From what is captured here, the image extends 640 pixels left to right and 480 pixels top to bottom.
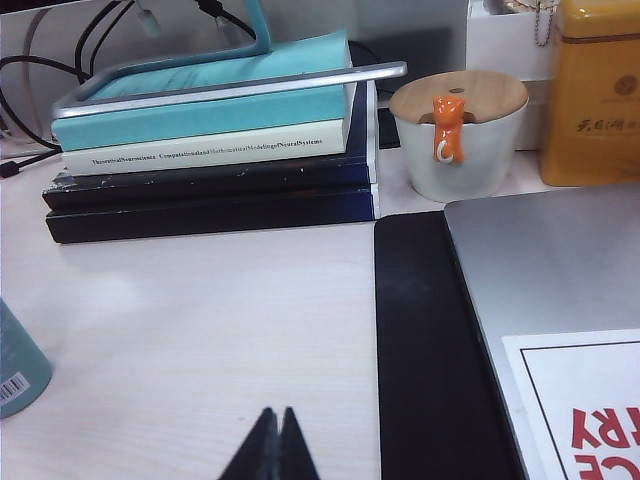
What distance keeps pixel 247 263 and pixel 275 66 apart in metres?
0.202

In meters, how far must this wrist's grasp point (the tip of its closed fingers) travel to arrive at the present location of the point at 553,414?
0.153

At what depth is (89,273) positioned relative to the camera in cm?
37.3

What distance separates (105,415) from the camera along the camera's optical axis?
25.7 centimetres

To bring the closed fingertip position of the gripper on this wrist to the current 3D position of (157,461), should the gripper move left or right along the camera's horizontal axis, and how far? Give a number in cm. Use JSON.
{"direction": "left", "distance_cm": 7.6}

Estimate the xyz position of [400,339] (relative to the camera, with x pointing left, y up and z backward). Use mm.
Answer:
(-44, -59, -266)

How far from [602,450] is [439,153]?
210mm

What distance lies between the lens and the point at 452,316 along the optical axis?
0.902 feet

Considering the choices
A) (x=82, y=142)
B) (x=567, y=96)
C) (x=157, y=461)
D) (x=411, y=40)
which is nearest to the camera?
(x=157, y=461)

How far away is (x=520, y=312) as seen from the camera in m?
0.246

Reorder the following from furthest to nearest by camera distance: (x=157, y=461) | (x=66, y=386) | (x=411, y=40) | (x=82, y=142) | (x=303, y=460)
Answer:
(x=411, y=40) → (x=82, y=142) → (x=66, y=386) → (x=157, y=461) → (x=303, y=460)

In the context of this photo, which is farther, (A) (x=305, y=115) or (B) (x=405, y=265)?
(A) (x=305, y=115)

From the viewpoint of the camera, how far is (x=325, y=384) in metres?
0.254

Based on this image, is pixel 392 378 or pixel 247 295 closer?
pixel 392 378

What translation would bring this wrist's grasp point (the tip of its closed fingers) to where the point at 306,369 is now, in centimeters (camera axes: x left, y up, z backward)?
(0.2, -3.9, -16.8)

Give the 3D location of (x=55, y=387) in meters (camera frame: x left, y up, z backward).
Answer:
(0.165, -0.091, -0.279)

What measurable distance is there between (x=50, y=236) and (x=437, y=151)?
36.1 cm

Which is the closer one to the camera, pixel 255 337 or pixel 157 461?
pixel 157 461

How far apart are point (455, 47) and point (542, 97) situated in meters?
0.201

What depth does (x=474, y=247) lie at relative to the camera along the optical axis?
11.62 inches

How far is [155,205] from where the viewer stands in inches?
15.50

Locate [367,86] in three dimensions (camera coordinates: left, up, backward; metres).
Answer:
(-0.046, 0.167, -0.502)

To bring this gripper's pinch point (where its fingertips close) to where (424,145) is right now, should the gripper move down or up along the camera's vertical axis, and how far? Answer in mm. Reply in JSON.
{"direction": "up", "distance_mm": 108}

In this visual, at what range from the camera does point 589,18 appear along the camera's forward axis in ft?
0.993

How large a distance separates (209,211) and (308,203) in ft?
0.282

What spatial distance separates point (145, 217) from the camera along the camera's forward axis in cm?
39.5

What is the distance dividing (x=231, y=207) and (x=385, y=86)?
299 millimetres
